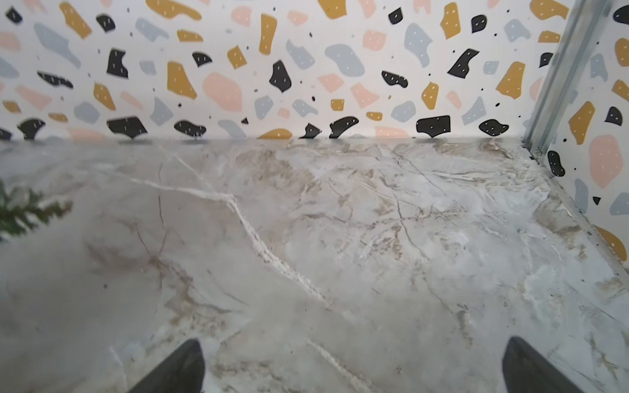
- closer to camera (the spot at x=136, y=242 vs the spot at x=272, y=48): the spot at x=136, y=242
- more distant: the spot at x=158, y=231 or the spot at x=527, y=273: the spot at x=158, y=231
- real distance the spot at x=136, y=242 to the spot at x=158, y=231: 2.1 centimeters
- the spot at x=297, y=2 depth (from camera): 39.6 centimeters
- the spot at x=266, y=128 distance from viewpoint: 51.5 centimeters
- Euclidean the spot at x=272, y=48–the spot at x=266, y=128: 12.1 centimeters
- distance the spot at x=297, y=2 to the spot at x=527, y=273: 40.3 centimeters
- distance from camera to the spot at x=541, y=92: 42.2 centimeters
